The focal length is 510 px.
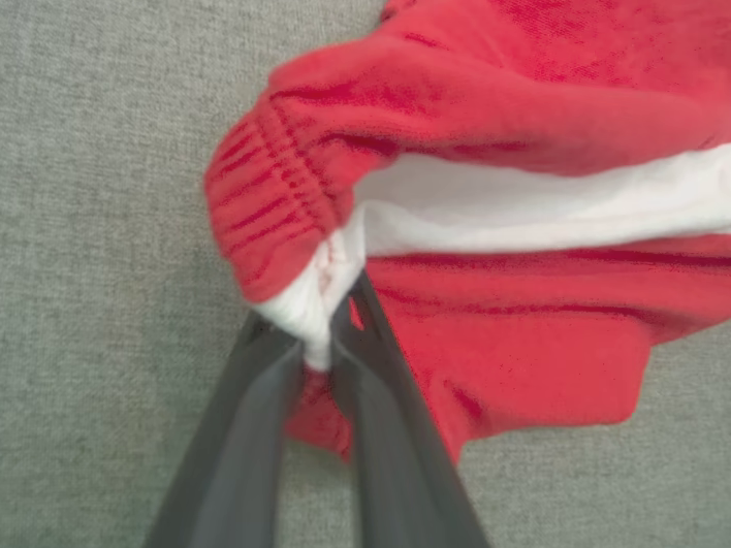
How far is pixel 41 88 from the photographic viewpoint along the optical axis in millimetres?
109

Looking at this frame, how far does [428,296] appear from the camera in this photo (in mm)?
131

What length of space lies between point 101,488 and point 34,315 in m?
0.038

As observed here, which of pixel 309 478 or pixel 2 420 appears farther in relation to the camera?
pixel 309 478

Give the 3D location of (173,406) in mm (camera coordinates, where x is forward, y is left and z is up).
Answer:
(107, 42, -29)

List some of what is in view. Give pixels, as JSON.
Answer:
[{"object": "waistband", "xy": [269, 184]}]

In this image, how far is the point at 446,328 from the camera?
0.447ft

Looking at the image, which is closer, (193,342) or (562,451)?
(193,342)

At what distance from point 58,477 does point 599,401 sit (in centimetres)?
13.6

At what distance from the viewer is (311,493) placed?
0.387ft

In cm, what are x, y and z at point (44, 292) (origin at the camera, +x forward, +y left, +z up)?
(9.9, 6.8, -0.4)

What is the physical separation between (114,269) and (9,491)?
0.158ft

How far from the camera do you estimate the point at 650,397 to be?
0.174m

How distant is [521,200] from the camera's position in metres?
0.129

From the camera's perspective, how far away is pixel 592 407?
0.479 ft

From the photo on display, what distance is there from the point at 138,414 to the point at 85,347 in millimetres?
18

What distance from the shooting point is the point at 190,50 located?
130mm
